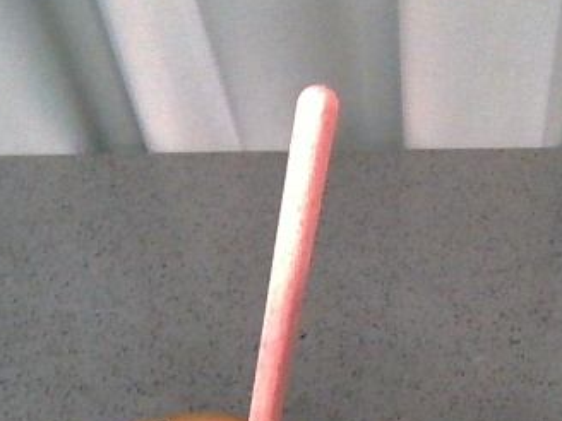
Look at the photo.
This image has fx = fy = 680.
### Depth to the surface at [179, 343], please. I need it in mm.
About 377 mm from the camera.

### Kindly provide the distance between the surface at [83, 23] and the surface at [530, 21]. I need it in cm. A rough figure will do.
The distance is about 30 cm.

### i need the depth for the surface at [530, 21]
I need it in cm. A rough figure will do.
About 42 cm.

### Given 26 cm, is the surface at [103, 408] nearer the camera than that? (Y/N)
N

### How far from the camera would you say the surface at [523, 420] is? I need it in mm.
Estimated at 304 mm.

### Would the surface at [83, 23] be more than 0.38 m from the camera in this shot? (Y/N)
Y

